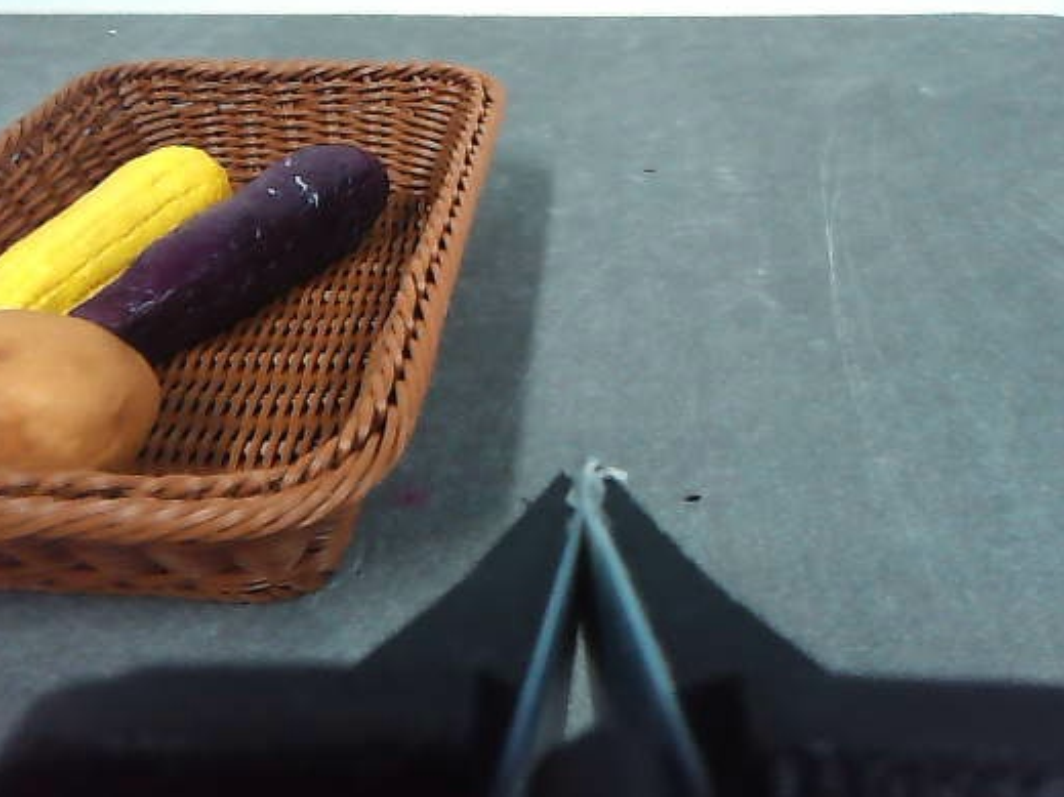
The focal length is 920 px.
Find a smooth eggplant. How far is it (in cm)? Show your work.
Location: (232, 250)
Opposite edges: (207, 209), (269, 304)
Size in the image = sqrt((269 - 207)**2 + (304 - 209)**2) = 113 px
Actual size ~ 4.0 cm
Depth = focal length * actual size / size in the image = 920 * 4.0 / 113 = 32.6 cm
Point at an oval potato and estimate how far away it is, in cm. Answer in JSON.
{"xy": [29, 394], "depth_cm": 23.0}
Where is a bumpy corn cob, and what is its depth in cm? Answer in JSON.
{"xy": [95, 226], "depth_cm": 32.6}
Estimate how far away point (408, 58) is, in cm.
63.3
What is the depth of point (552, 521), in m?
0.109
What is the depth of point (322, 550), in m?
0.242
